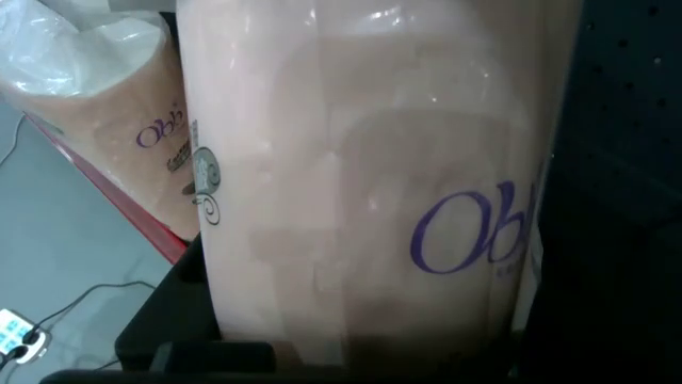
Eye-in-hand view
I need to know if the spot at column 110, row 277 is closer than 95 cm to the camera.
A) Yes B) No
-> B
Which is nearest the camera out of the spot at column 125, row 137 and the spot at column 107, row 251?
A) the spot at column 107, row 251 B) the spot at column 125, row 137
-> B
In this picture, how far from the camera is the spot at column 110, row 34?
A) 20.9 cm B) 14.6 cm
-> B
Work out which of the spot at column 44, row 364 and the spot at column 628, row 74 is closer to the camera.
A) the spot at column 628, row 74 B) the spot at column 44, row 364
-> A
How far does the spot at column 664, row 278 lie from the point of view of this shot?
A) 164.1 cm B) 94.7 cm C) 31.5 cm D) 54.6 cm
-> C
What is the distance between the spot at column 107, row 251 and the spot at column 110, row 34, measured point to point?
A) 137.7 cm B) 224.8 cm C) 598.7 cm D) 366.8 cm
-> A
